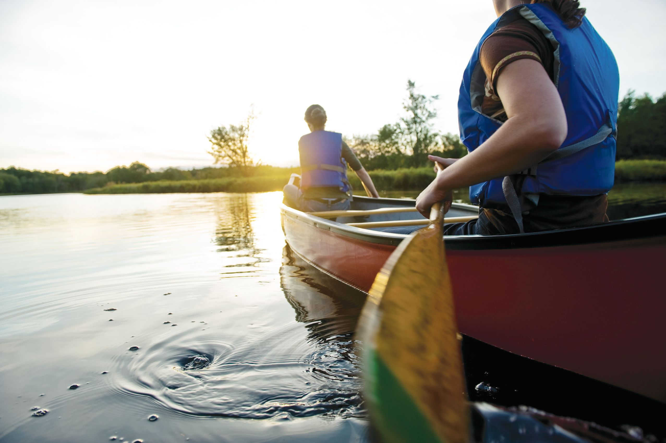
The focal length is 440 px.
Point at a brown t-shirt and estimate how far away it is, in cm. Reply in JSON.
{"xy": [491, 105], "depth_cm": 116.8}
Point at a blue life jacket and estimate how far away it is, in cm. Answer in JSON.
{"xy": [580, 107], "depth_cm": 109.9}
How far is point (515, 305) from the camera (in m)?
1.328
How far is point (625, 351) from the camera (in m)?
1.112
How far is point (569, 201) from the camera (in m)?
1.196
